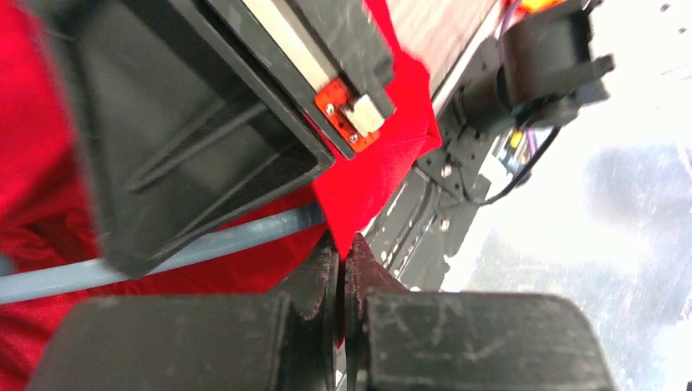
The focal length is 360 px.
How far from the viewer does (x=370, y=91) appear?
0.249 ft

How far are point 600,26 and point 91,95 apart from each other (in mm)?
309

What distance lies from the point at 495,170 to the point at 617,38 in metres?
0.17

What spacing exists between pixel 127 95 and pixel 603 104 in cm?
58.9

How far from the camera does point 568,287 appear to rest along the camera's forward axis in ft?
1.38

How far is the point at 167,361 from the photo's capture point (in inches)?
1.39

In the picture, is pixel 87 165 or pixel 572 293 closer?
pixel 87 165

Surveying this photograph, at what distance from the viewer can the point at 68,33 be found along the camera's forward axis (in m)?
0.07

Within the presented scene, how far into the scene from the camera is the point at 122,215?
10.0cm

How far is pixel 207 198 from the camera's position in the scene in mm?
106

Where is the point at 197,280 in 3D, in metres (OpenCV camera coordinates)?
(-0.096, 0.055, 0.232)

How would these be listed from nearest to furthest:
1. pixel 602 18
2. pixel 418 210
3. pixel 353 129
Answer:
pixel 353 129, pixel 602 18, pixel 418 210

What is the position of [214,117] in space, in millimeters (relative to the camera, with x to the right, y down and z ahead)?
(-33, -20, 91)

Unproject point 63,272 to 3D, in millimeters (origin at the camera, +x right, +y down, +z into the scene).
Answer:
(-104, 28, 131)

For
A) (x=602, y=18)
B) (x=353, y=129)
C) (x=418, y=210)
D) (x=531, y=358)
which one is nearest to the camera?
(x=531, y=358)

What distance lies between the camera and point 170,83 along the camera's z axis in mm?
85

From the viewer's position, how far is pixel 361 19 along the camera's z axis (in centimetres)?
6.7

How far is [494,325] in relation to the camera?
37 millimetres

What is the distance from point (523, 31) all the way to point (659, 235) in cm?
42.0

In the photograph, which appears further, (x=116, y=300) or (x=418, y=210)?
(x=418, y=210)

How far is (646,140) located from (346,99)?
627mm

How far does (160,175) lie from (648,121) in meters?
0.67
